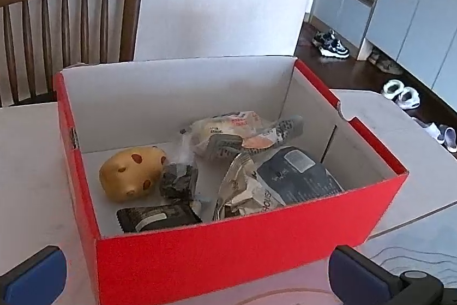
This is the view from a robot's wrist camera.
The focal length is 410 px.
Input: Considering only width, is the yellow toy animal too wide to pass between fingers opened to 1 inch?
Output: yep
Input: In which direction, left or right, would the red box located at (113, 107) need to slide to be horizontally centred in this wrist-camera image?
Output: right
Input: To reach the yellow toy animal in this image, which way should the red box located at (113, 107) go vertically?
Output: down
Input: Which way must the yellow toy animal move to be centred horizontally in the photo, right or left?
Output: right
